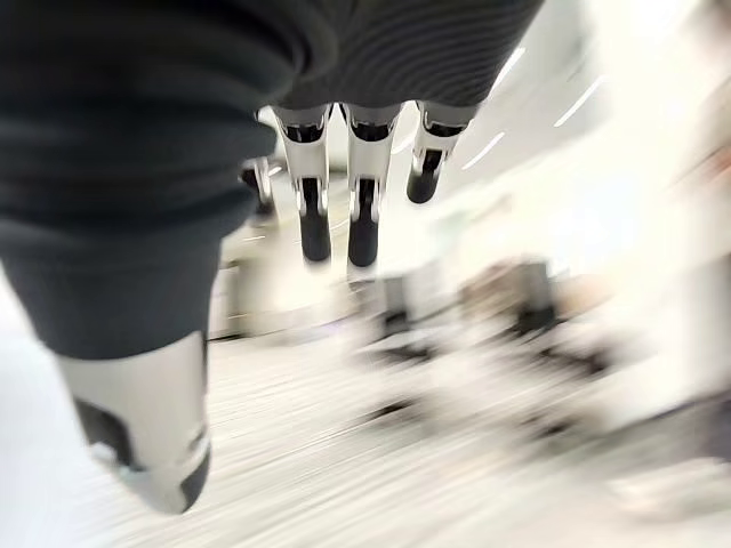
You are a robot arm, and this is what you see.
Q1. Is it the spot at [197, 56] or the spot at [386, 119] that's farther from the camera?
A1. the spot at [386, 119]

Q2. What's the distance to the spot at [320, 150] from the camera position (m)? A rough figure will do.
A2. 0.16 m

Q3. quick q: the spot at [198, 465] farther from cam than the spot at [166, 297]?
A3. yes

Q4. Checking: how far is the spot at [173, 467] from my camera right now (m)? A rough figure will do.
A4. 0.08 m

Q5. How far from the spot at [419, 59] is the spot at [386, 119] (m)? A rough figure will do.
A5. 0.05 m

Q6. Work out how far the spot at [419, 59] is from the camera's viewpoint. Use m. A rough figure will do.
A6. 0.08 m

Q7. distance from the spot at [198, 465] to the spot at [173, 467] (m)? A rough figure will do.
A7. 0.01 m

